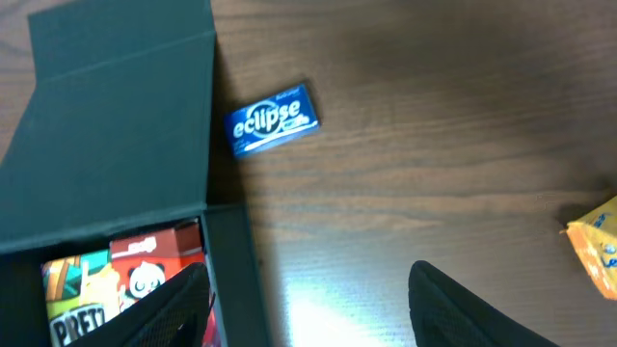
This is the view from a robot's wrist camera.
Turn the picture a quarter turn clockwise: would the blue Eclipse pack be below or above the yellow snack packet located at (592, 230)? Above.
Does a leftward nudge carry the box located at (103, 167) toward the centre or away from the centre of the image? Away from the centre.
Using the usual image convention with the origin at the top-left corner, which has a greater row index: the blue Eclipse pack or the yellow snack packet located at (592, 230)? The yellow snack packet.
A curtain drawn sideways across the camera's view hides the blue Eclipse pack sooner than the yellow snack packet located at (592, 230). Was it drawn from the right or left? Left.
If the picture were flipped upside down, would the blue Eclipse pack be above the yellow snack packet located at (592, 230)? No.
